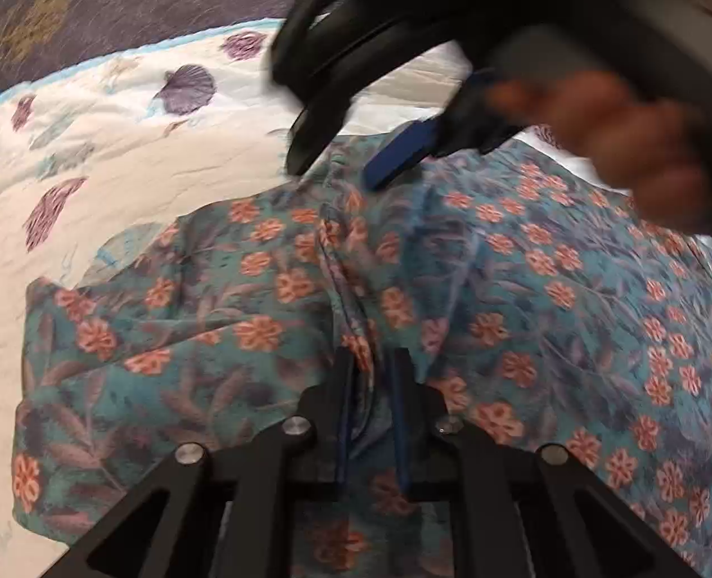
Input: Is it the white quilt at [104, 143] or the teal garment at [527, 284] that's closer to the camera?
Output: The teal garment is closest.
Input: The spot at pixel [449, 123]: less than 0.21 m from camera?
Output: Yes.
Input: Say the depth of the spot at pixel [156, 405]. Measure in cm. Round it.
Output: Maybe 11 cm.
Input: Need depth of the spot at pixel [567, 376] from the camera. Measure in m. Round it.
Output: I'd say 0.13 m.
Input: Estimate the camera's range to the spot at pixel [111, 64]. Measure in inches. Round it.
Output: Around 18 in.
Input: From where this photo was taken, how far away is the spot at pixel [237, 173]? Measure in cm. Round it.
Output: Its depth is about 23 cm.
